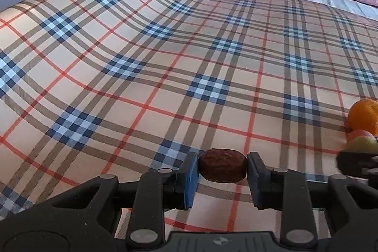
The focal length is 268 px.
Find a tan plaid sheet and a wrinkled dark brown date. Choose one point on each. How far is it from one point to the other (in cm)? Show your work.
Tan plaid sheet: pixel (173, 53), depth ≈ 32.2 cm
Wrinkled dark brown date: pixel (222, 165), depth ≈ 13.1 cm
Difference across the image ≈ 10.6 cm
Depth difference = 32.2 - 13.1 = 19.1 cm
Distance = √(difference across the image² + depth difference²) = √(10.6² + 19.1²) = 21.8 cm
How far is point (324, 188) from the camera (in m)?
0.090
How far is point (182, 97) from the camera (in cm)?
26.2
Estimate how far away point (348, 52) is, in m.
0.394
